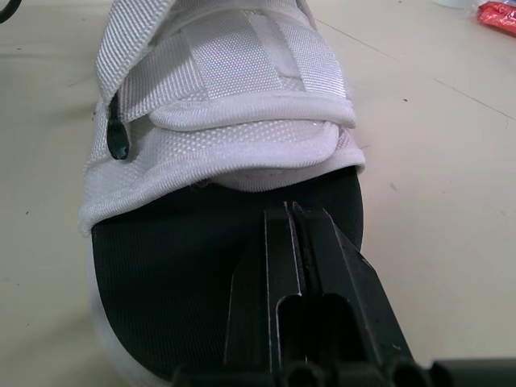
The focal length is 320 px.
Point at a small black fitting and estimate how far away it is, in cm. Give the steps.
Position in the image: (117, 136)
Opposite edges: (108, 105), (122, 159)
Size in the image = √((122 - 108)² + (159 - 105)²) = 56 px
Real size ≈ 1.8 cm
Distance from the camera = focal length × real size / size in the image = 320 × 1.8 / 56 = 10.3 cm
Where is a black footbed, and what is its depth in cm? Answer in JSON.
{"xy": [201, 266], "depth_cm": 9.6}
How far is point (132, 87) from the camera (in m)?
0.11
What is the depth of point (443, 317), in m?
0.10
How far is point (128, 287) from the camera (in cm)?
9.2
